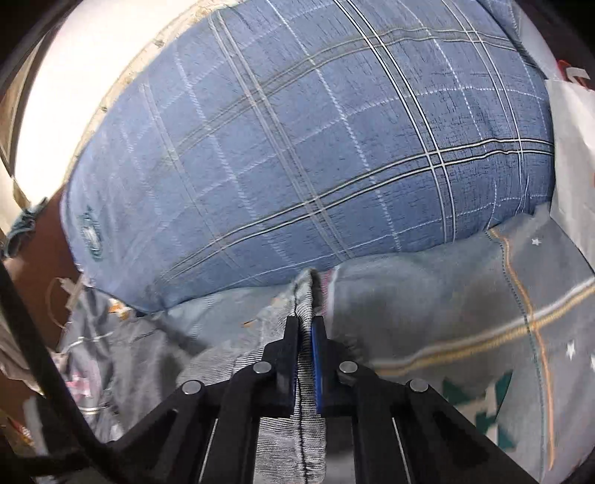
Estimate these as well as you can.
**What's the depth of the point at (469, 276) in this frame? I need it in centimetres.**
It's about 19.7 centimetres away.

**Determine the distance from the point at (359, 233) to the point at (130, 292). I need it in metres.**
Close to 0.546 metres.

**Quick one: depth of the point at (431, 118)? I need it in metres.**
About 0.189 metres.

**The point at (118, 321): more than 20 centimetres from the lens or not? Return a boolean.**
true

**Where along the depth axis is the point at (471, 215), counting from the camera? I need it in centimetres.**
Its depth is about 23.8 centimetres.

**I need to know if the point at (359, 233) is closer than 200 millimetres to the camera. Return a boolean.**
false

